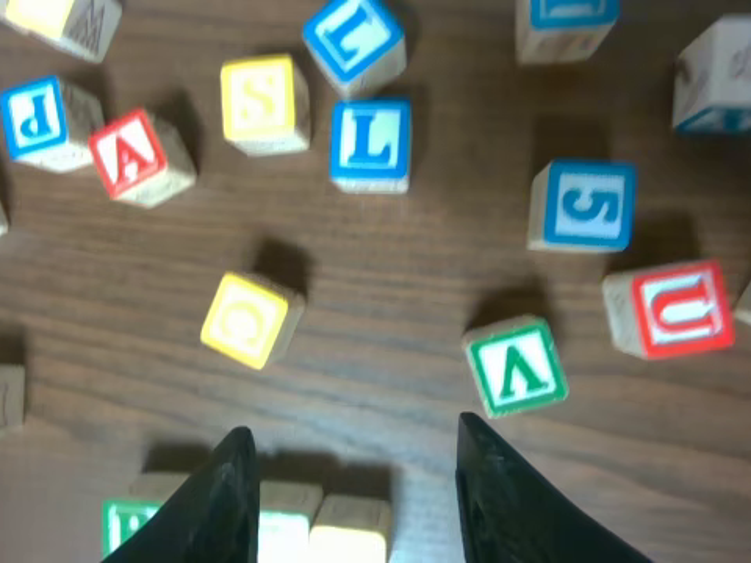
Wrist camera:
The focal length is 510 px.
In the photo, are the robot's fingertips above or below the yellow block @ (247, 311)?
below

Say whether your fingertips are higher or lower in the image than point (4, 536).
higher

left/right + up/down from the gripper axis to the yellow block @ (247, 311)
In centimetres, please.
left: 3.8; down: 2.5

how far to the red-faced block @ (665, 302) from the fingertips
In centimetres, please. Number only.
14.4

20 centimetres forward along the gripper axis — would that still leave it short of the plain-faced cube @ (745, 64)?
no

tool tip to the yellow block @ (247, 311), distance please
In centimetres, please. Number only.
11.7

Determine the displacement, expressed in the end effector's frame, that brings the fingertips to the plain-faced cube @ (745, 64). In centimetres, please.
right: 13.9; up: 6.6; forward: 11.9

